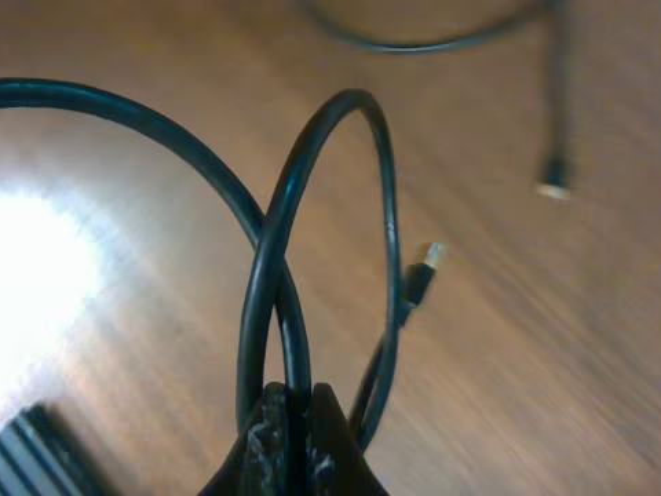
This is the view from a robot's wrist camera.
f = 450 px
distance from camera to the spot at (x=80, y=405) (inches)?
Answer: 13.6 inches.
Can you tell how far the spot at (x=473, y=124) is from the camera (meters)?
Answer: 0.329 meters.
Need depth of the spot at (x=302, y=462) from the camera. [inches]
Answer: 3.0 inches.
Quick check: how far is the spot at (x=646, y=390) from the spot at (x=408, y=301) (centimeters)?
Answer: 16.9 centimeters.
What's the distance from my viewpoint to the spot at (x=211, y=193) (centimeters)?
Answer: 34.3 centimeters.
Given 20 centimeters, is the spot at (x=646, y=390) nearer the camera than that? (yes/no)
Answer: No.
